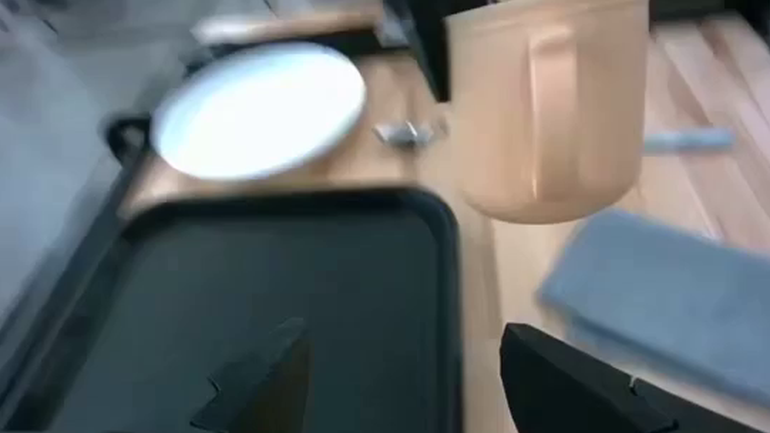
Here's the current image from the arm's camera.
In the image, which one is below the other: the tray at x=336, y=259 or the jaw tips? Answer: the jaw tips
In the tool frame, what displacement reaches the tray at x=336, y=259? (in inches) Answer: 1.4 left, 3.4 down, 11.3 forward
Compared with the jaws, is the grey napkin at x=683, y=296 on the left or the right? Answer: right
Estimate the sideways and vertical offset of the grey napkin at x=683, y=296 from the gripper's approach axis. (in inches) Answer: 8.8 right, 3.4 down
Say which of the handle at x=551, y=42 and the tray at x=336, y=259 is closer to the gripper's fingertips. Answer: handle
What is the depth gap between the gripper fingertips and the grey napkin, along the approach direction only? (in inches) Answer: 8.3
